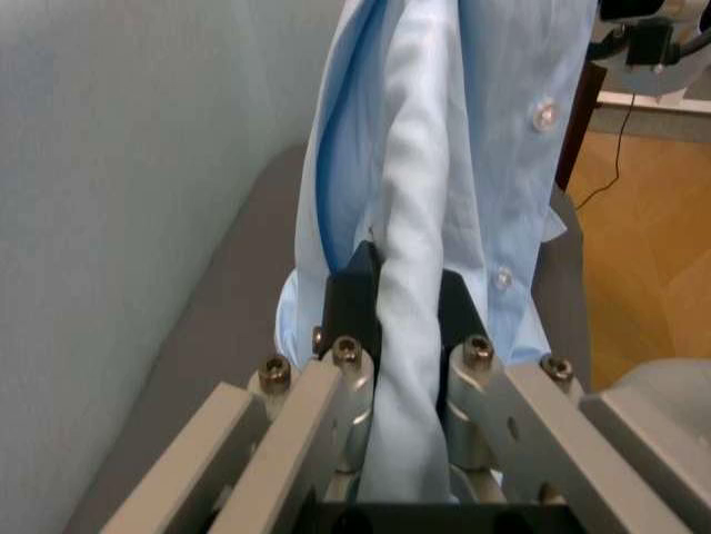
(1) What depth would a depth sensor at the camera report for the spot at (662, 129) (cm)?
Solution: 129.1 centimetres
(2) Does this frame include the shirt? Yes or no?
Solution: yes
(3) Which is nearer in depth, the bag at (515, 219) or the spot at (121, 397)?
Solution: not in this picture
